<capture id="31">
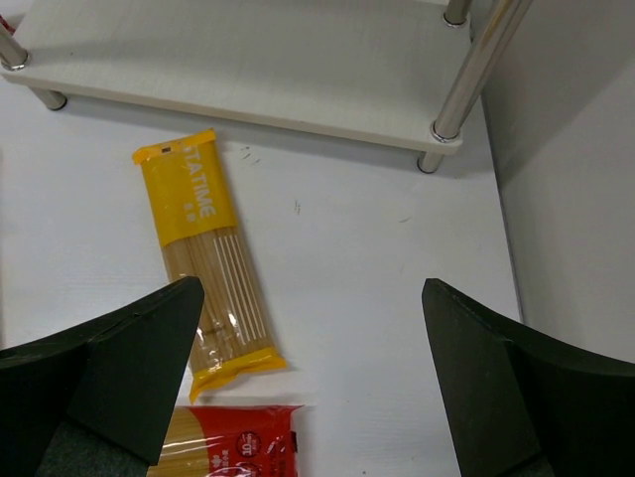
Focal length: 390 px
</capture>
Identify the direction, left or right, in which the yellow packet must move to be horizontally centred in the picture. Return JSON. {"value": "right"}
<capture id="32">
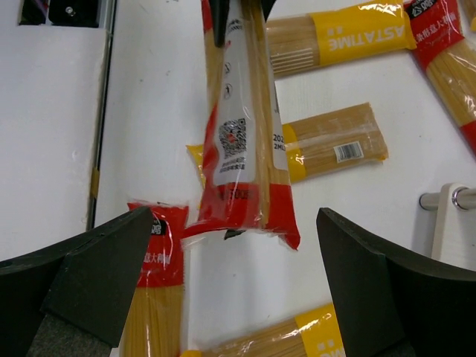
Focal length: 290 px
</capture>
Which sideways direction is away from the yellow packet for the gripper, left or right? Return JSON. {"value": "left"}
